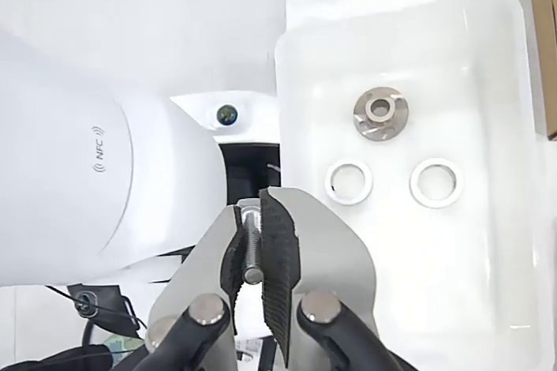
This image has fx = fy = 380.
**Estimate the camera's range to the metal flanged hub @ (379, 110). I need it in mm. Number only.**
393

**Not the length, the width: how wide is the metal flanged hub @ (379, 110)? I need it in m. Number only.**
0.056

